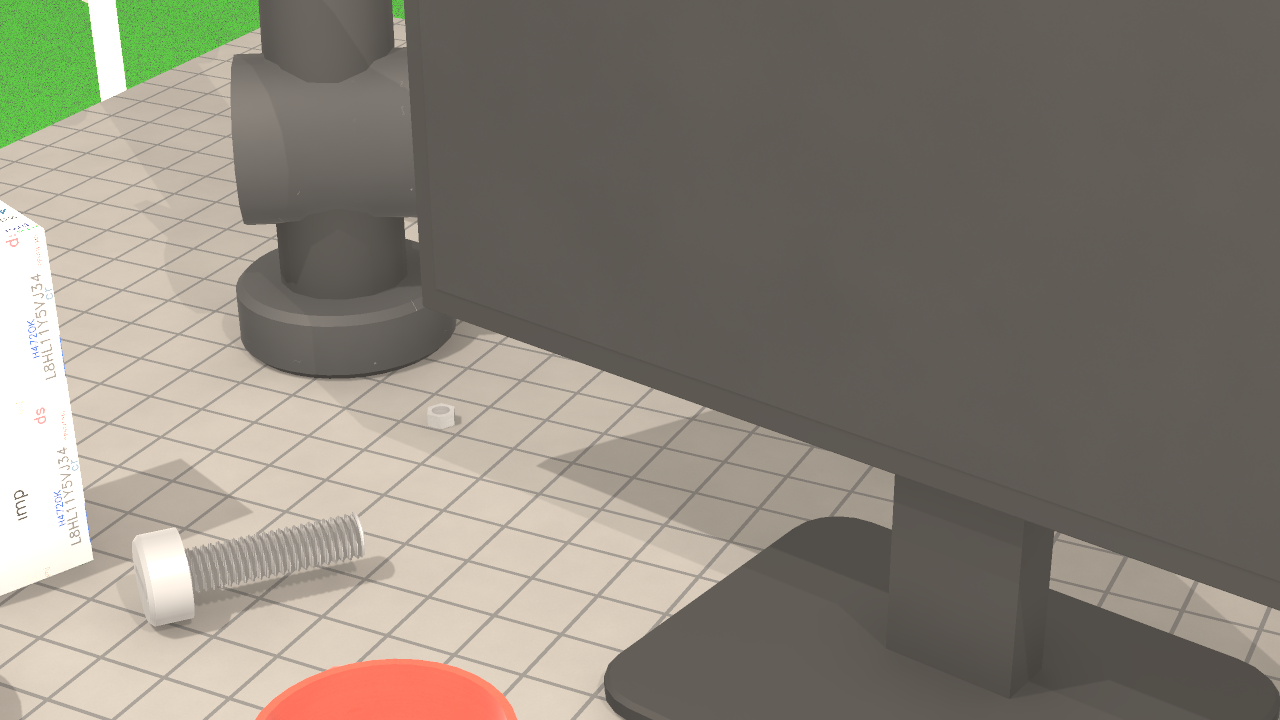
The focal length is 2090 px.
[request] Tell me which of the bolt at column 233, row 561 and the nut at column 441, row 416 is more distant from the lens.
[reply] the nut
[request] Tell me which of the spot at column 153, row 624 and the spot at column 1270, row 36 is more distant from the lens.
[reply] the spot at column 153, row 624
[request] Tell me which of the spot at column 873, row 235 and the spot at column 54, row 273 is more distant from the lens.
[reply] the spot at column 54, row 273
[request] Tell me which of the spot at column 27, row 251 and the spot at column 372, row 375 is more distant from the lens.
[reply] the spot at column 372, row 375
